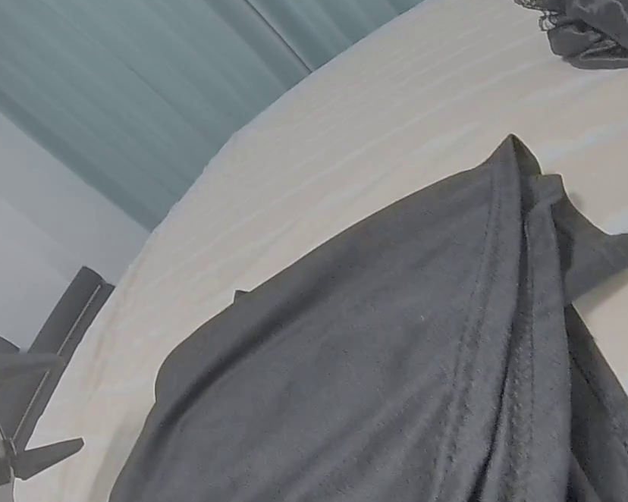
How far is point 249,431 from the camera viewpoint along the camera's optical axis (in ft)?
0.57

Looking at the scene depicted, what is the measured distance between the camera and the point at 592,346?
112mm

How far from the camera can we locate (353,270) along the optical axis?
0.679ft

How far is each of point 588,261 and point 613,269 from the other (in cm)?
1.0

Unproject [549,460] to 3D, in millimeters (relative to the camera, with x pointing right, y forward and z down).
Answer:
(60, 78, 50)

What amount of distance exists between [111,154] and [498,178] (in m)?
2.51

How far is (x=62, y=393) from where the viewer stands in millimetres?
795

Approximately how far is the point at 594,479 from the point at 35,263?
3.03m

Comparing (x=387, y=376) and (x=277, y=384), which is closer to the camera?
(x=387, y=376)

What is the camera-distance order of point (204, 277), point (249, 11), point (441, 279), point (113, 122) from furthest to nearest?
point (113, 122) → point (249, 11) → point (204, 277) → point (441, 279)

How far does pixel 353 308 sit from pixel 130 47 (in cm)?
207.4

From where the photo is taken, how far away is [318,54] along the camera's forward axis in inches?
63.86

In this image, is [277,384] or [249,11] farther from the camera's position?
[249,11]

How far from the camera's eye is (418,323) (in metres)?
0.15

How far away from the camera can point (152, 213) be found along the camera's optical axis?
2.57m

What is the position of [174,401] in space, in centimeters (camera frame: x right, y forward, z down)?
(-9.0, 23.0, 9.0)

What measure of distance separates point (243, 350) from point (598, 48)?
31.4 cm

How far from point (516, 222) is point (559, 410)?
8.3 centimetres

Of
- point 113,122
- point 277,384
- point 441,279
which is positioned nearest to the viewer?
point 441,279

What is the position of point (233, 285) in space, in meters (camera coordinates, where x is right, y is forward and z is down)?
(-0.081, 0.401, 0.033)

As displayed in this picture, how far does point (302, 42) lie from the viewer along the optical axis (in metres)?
1.60

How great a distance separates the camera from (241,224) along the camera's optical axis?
1.788 ft

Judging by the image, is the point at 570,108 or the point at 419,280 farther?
the point at 570,108
